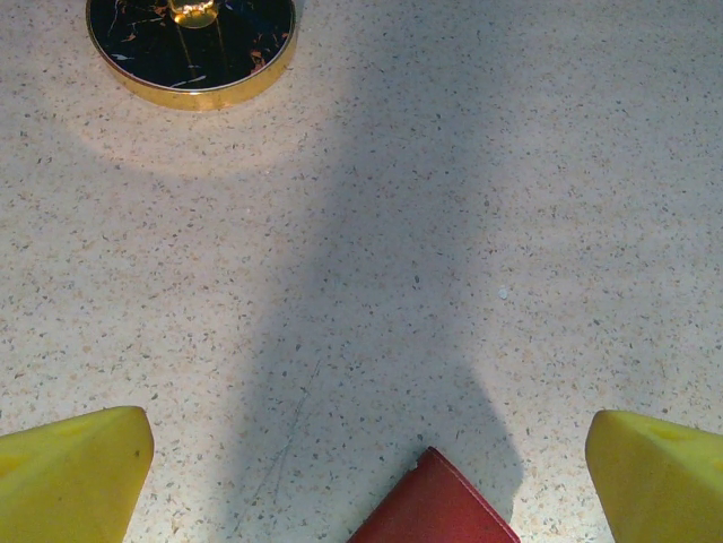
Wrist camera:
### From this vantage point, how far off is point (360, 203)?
12.9 inches

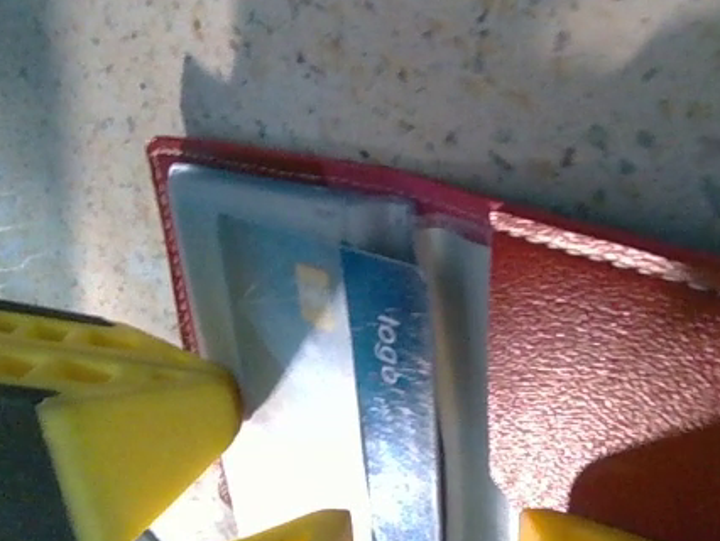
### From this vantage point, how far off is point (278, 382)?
5.3 inches

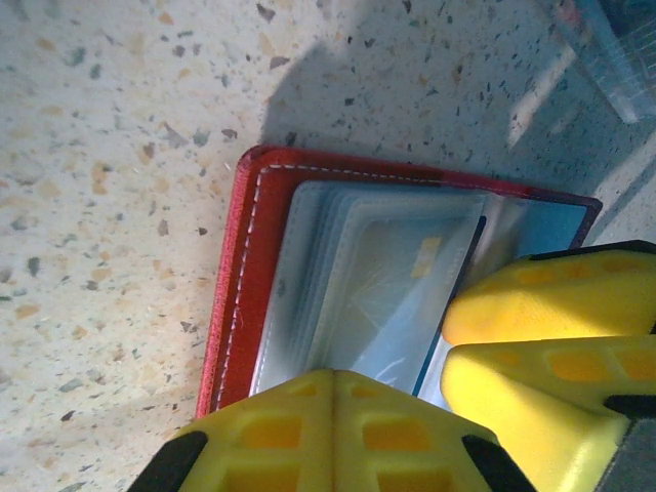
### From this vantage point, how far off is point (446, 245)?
4.2 inches

